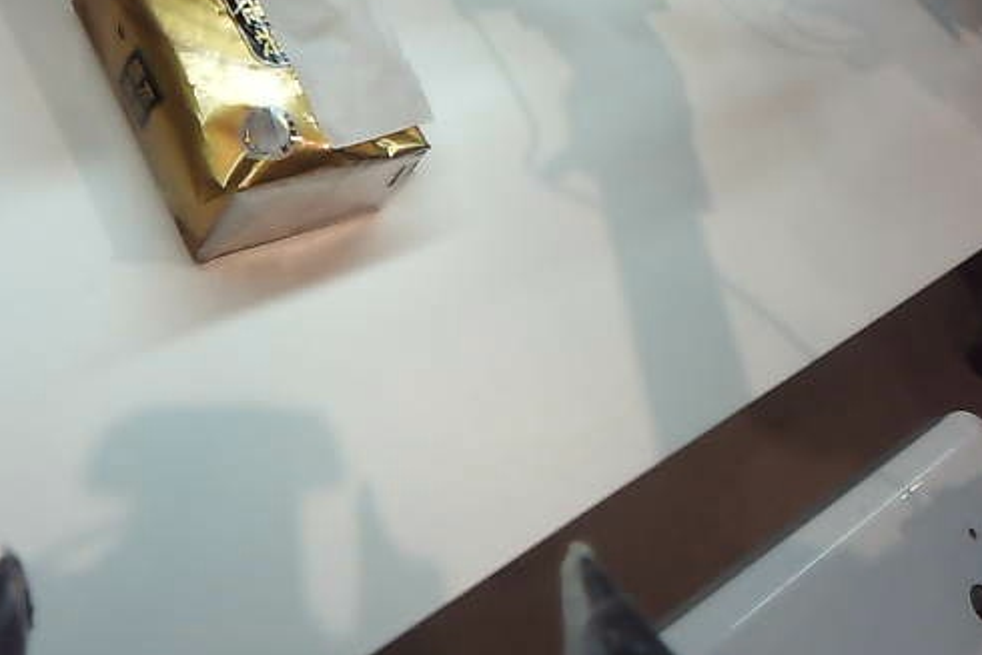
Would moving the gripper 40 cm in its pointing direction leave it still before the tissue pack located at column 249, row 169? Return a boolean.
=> false
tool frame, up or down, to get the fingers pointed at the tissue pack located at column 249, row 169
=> down
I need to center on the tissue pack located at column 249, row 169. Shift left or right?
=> left
